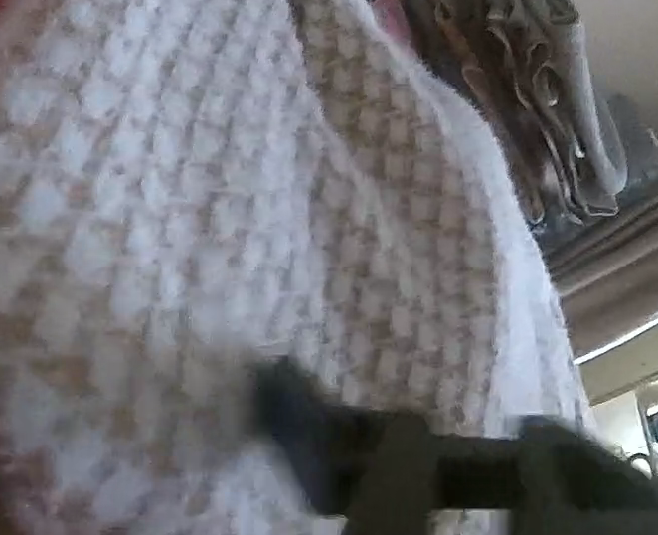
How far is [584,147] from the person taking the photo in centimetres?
70.4

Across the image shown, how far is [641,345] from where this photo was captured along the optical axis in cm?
175.5

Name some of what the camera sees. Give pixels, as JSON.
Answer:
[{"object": "fuzzy white-and-beige checked knit garment", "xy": [136, 155]}]

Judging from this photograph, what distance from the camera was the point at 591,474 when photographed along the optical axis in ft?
0.29

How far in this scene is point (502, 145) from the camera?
71.9 centimetres

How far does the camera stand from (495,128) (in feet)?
2.33

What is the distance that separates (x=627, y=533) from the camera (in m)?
0.07

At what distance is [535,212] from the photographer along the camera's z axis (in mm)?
759
